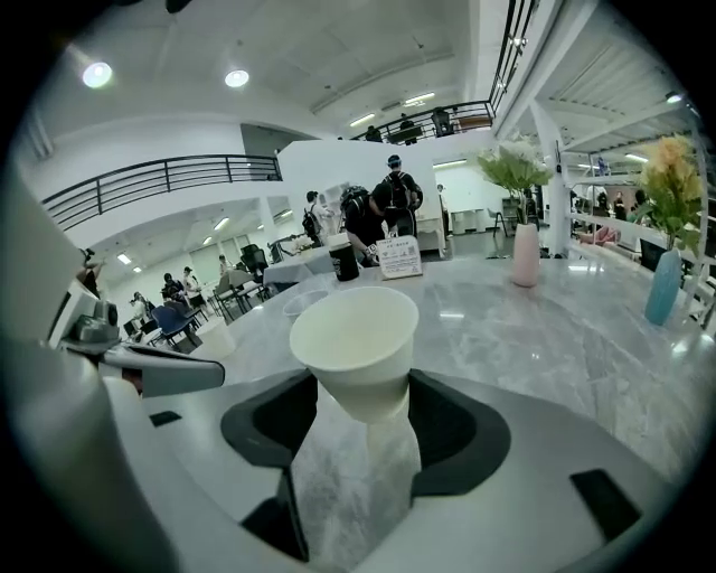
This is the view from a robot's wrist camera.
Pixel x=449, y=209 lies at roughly 166.1 inches from the camera.
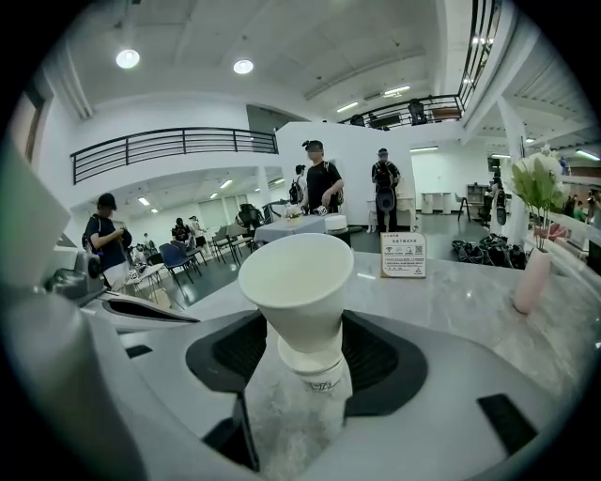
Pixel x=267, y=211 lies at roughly 148.5 inches from the camera.
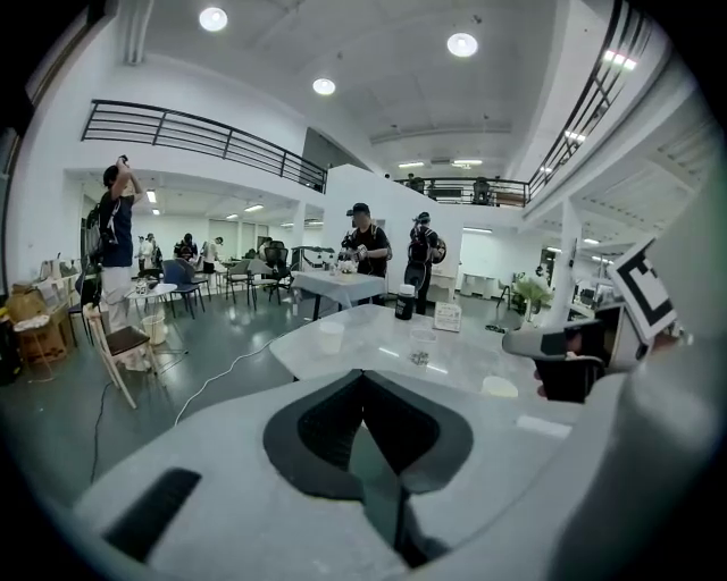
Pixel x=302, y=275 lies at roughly 67.8 inches from the camera.
